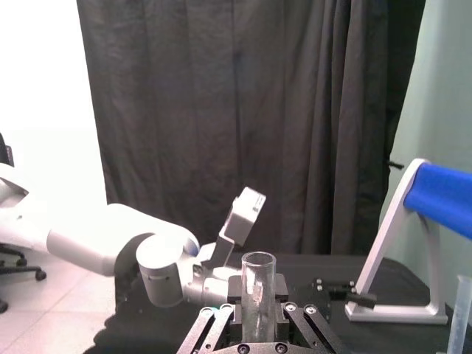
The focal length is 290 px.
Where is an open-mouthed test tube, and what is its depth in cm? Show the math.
Location: (258, 290)
Opposite edges: (241, 297), (274, 297)
Span in pixels = 274 − 241 = 33 px
Actual span ≈ 1.7 cm
Distance = focal length × actual span ÷ span in pixels = 290 × 1.7 ÷ 33 = 14.9 cm
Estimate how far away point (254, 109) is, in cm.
115.4
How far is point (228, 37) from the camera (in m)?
1.10
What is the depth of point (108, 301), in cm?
157.2
